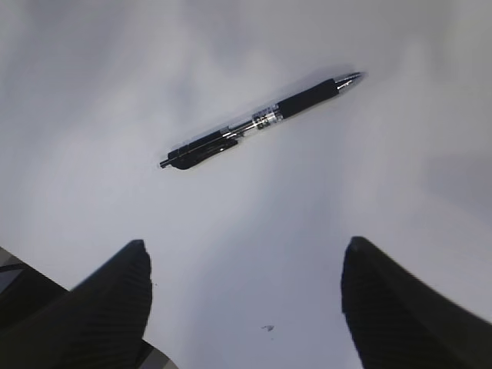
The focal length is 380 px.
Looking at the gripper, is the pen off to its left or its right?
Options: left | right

left

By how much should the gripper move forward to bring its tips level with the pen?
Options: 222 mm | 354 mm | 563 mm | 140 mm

140 mm

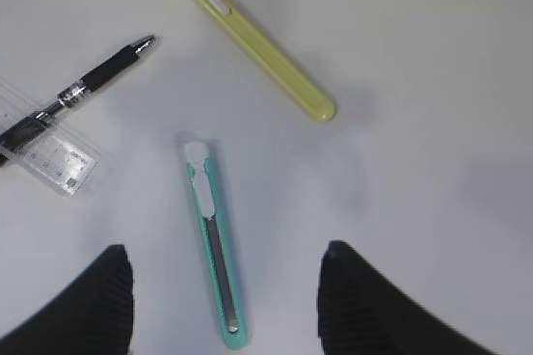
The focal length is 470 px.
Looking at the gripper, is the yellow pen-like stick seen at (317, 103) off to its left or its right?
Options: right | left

right

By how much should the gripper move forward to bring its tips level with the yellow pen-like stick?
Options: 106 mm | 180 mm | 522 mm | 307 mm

180 mm

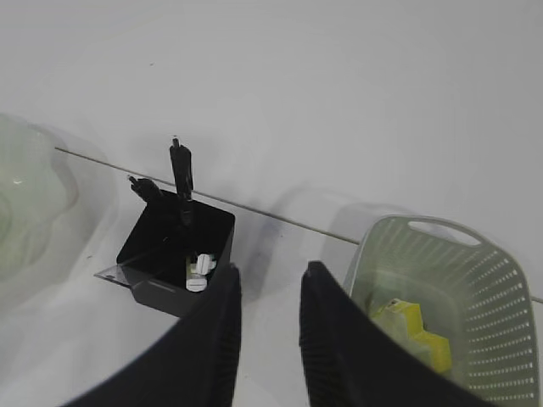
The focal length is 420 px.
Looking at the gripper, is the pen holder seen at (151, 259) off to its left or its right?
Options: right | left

left

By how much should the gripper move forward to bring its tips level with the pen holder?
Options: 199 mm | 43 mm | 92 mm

199 mm

